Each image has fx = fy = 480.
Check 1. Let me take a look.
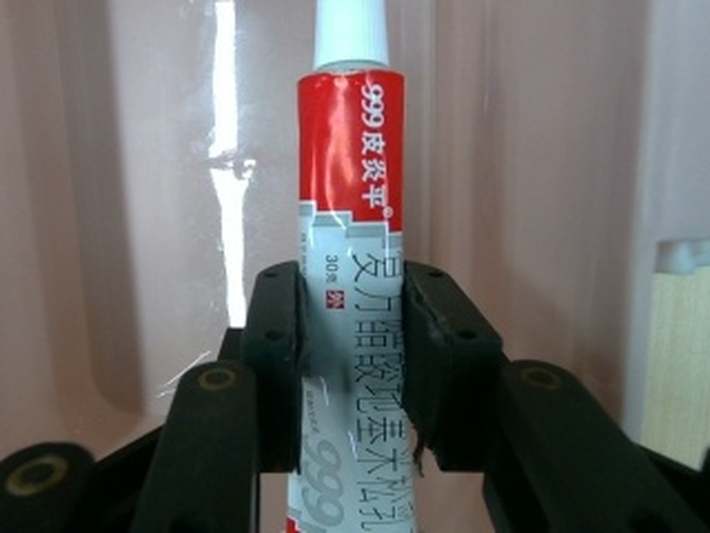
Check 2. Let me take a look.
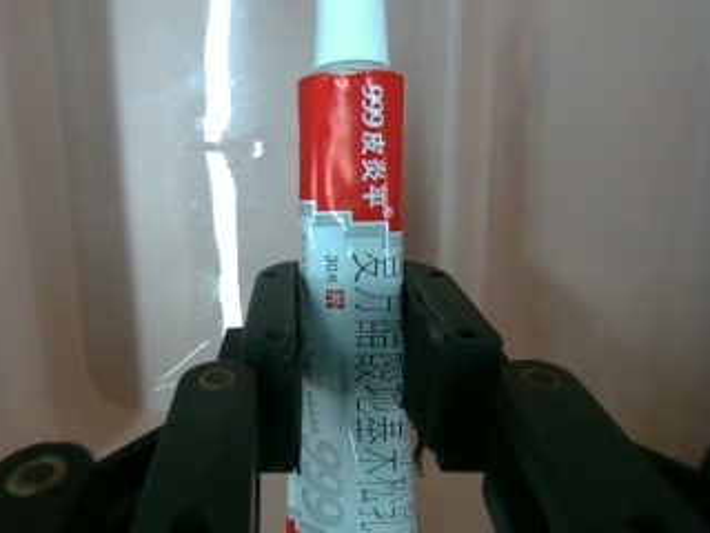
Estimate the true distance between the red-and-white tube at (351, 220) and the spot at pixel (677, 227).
The segment joining the red-and-white tube at (351, 220) and the spot at pixel (677, 227) has a length of 14.6 cm.

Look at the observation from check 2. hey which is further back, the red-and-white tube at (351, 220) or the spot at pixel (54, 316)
As for the red-and-white tube at (351, 220) and the spot at pixel (54, 316), the farther away is the spot at pixel (54, 316).

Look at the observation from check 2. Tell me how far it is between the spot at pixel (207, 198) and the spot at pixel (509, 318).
The actual distance between the spot at pixel (207, 198) and the spot at pixel (509, 318) is close to 12.2 cm.

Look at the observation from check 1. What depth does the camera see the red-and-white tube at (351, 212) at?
The red-and-white tube at (351, 212) appears at a camera distance of 9.4 cm.

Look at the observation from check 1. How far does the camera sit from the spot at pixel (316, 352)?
From the look of it, the spot at pixel (316, 352) is 9.6 cm from the camera.

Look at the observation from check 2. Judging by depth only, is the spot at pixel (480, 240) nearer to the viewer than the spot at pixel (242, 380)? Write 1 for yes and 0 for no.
0

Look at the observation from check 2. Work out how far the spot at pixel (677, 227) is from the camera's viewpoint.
Seen from the camera, the spot at pixel (677, 227) lies at a depth of 18.3 cm.

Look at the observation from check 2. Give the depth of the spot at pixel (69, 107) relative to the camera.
The spot at pixel (69, 107) appears at a camera distance of 16.8 cm.

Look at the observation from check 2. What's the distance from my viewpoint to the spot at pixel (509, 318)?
The depth of the spot at pixel (509, 318) is 18.7 cm.

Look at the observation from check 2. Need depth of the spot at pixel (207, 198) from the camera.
The range from the camera to the spot at pixel (207, 198) is 17.7 cm.

